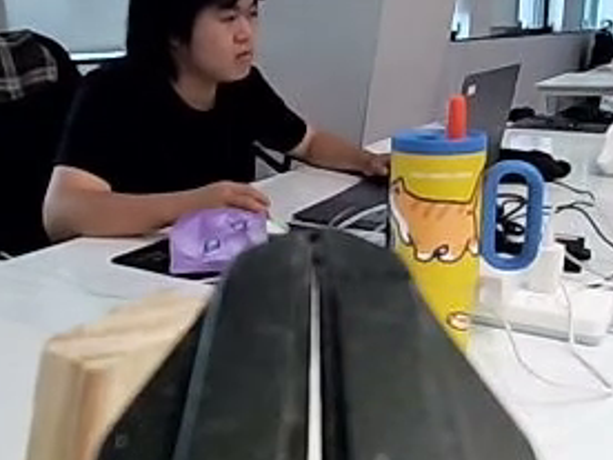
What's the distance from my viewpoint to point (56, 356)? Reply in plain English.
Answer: I'd estimate 127 mm.
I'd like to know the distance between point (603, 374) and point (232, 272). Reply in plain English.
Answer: About 591 mm apart.
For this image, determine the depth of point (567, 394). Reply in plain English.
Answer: The camera is 563 mm from point (567, 394).
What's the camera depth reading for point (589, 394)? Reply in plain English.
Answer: I'd estimate 562 mm.
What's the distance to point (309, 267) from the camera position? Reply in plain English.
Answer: 83 mm or so.
